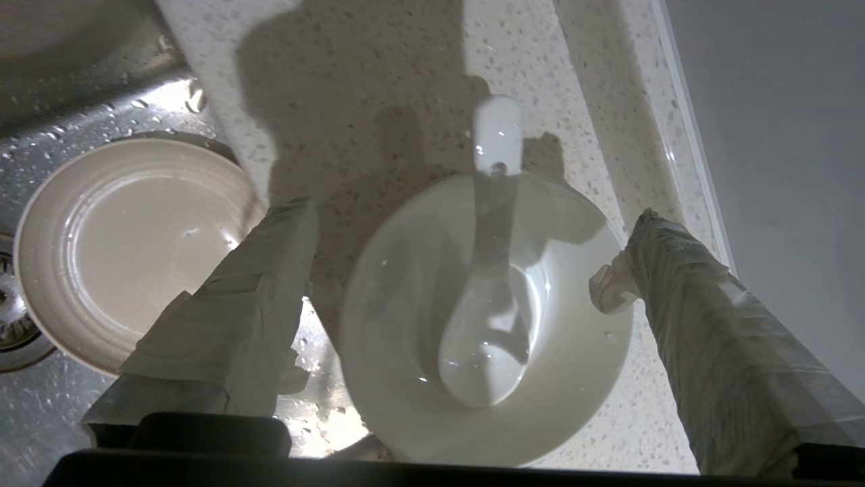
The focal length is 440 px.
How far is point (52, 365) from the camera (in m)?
0.370
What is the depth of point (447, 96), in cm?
19.3
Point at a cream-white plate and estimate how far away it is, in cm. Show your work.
Pixel: (145, 208)
Opposite edges: (36, 323), (203, 149)
Apparent size = √((203 − 36)² + (323 − 149)²) = 241 px
Real size ≈ 18.6 cm
Distance = focal length × real size ÷ apparent size = 440 × 18.6 ÷ 241 = 34.0 cm
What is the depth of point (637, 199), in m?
0.205
